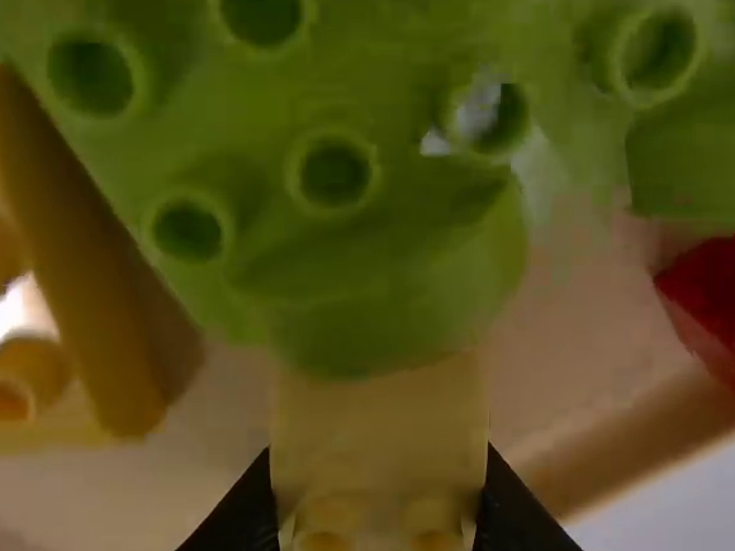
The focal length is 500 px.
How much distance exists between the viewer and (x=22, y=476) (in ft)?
0.339

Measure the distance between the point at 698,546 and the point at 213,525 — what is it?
0.464ft

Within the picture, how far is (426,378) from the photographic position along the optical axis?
0.246 ft

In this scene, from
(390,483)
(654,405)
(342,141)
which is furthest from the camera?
(654,405)

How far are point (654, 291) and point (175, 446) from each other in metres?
0.098

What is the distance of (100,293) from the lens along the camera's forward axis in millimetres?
71

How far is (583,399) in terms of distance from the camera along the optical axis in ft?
0.333

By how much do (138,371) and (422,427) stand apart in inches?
1.87

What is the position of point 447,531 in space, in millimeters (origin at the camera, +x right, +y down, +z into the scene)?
(12, 39, 74)

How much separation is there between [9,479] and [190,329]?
0.188 feet

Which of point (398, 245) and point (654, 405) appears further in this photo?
point (654, 405)

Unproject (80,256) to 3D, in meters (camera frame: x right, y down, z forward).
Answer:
(-0.038, -0.002, 0.066)

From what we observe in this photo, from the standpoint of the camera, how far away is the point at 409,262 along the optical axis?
47 millimetres

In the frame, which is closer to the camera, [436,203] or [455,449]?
[436,203]

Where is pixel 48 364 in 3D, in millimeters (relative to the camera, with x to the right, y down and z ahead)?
(-41, 11, 63)

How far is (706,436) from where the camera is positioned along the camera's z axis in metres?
0.103

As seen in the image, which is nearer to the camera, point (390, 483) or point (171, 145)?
point (171, 145)

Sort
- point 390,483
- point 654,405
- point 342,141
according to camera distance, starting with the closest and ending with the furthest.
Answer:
point 342,141
point 390,483
point 654,405

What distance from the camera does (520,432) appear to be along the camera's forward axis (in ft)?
0.345

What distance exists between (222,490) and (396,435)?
0.056 metres

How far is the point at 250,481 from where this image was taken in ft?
0.245

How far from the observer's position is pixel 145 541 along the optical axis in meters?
0.115

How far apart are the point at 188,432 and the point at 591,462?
8.8 centimetres
